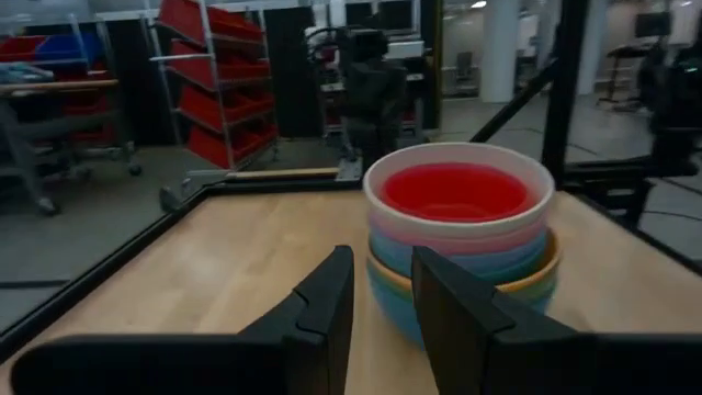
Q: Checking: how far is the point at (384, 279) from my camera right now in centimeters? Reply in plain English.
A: 28 centimetres or so.
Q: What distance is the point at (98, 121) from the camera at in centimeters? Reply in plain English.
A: The camera is 364 centimetres from the point at (98, 121).
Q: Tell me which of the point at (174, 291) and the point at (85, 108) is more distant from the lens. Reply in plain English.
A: The point at (85, 108), I'd say.
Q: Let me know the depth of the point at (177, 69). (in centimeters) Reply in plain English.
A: Its depth is about 295 centimetres.
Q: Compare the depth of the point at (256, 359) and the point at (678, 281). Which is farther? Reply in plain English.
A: It's the point at (678, 281).
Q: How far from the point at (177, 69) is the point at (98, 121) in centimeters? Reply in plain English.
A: Approximately 138 centimetres.
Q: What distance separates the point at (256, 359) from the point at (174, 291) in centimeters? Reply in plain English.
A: 45 centimetres or so.
